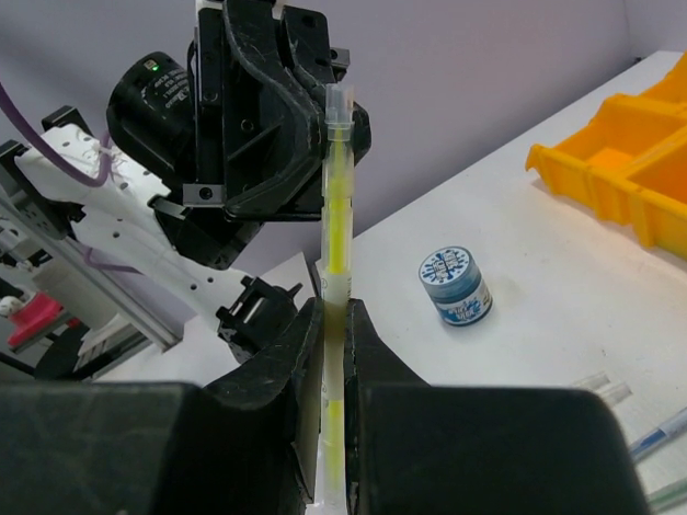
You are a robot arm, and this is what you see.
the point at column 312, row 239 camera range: 80.7 cm
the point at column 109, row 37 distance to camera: 59.2 cm
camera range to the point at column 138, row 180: 37.0 cm
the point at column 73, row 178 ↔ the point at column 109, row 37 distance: 32.6 cm
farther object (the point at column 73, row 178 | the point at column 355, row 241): the point at column 355, row 241
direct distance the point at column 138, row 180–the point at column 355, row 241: 43.6 cm
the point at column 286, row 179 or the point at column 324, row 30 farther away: the point at column 324, row 30
